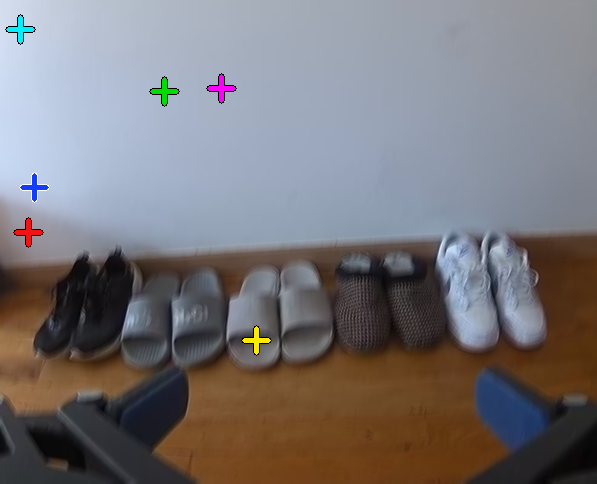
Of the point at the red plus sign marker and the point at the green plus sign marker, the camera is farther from the point at the red plus sign marker.
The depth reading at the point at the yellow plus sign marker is 31.3 in.
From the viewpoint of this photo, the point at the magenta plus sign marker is 27.3 in away.
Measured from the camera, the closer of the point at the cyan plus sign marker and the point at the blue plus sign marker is the point at the cyan plus sign marker.
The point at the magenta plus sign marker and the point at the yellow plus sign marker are 17.3 in apart.
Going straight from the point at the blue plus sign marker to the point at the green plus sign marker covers 14.2 in.
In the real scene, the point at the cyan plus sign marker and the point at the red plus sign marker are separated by 17.3 in, point to point.
